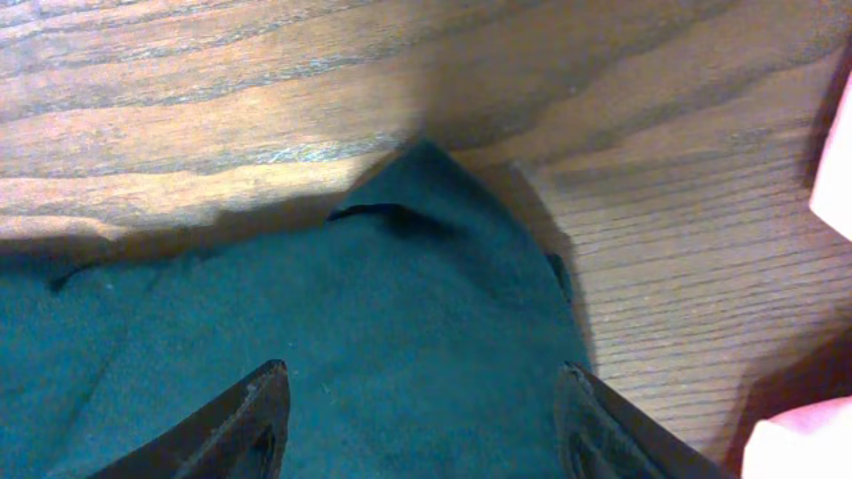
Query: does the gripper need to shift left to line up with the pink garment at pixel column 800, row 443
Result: No
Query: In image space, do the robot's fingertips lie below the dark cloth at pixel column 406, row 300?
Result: Yes
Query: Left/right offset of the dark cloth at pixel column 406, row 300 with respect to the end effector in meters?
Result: 0.006 m left
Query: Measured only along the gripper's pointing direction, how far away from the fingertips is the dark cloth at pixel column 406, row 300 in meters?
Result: About 0.061 m
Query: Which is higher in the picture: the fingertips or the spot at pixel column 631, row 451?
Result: The fingertips
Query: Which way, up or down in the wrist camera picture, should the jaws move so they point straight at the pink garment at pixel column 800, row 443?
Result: Down
